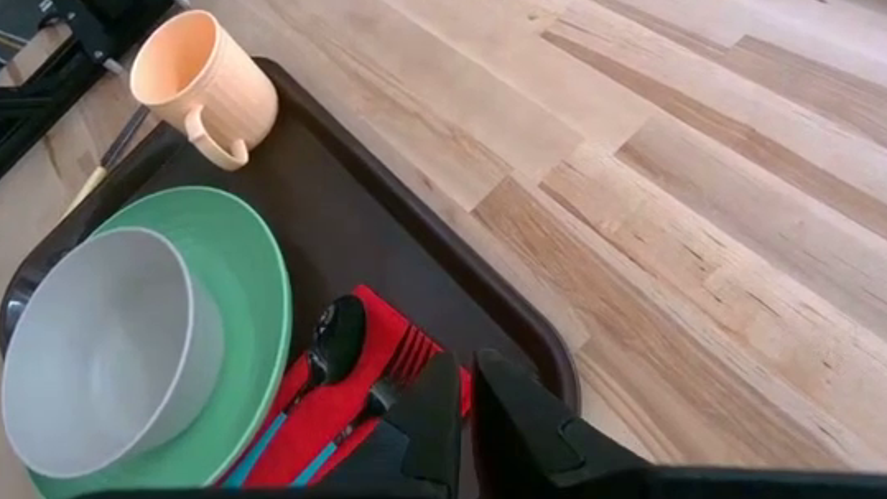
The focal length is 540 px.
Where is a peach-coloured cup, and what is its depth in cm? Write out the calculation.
Pixel: (199, 83)
Edge pixels: (175, 127), (240, 48)
Span in pixels = sqrt((240 - 175)^2 + (127 - 48)^2) = 102 px
True span: about 7.8 cm
Depth = focal length * true span / span in pixels = 540 * 7.8 / 102 = 41.3 cm
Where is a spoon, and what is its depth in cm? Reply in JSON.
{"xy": [339, 333], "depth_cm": 34.1}
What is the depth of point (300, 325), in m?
0.384
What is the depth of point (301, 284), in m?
0.397
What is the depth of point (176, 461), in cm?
36.8
